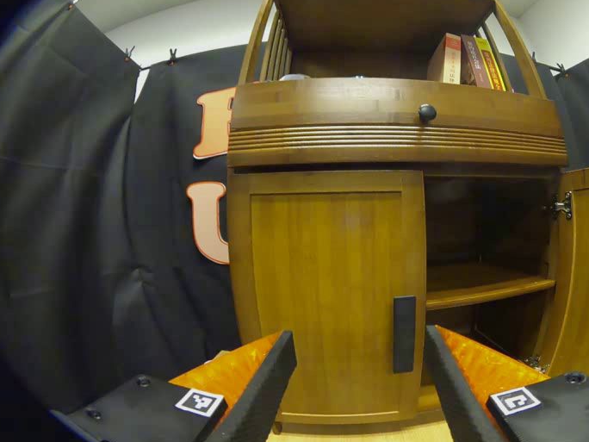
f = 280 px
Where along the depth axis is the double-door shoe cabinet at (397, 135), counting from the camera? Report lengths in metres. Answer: Depth: 0.344 m.
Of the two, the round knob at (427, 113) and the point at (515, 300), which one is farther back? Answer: Probably the point at (515, 300).
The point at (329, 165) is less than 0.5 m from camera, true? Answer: yes
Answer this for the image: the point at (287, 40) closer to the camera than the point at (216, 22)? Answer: yes
